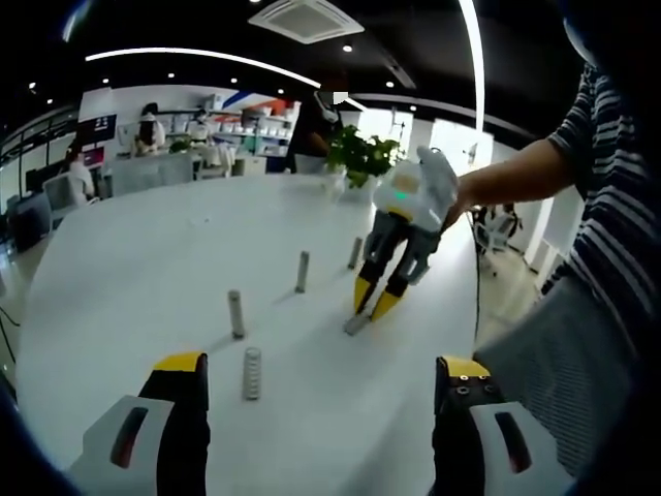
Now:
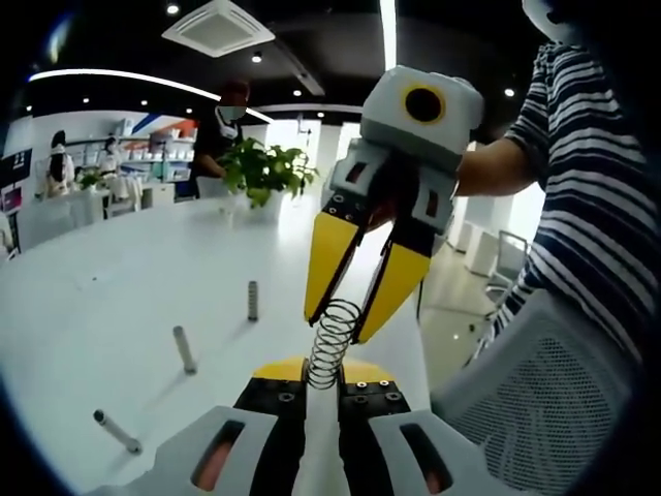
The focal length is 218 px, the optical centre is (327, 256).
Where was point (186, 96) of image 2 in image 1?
[277, 78]
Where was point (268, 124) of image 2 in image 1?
[361, 112]
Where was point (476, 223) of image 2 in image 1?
[552, 243]
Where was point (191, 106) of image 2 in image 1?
[283, 88]
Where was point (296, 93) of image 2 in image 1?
[389, 84]
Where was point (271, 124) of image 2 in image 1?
[364, 112]
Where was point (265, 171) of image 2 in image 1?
[365, 157]
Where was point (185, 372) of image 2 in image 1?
[296, 290]
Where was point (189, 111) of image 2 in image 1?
[281, 91]
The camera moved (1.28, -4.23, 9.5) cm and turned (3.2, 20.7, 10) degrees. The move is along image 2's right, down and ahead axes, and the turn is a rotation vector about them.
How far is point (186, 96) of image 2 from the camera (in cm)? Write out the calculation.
In image 1: (277, 78)
Lens distortion: too large to triangulate
Depth: about 307.4 cm
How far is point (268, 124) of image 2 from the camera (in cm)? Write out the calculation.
In image 1: (361, 112)
Lens distortion: too large to triangulate
Depth: about 479.2 cm
